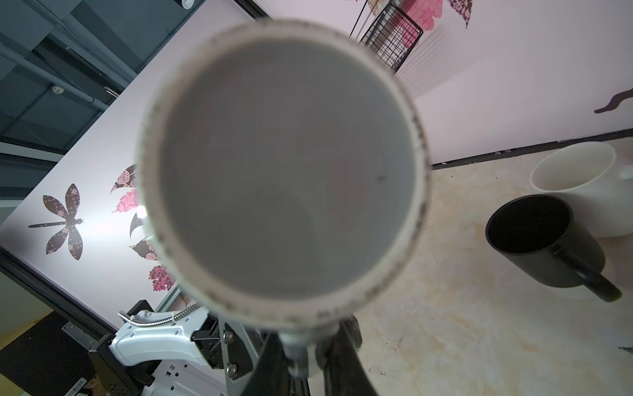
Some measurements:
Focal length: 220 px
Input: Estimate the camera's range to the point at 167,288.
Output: 69.7 cm
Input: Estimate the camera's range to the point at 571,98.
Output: 40.5 cm
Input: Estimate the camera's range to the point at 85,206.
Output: 65.0 cm
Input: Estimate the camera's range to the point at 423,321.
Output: 44.4 cm
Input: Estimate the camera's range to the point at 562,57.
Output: 37.2 cm
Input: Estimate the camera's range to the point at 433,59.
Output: 51.5 cm
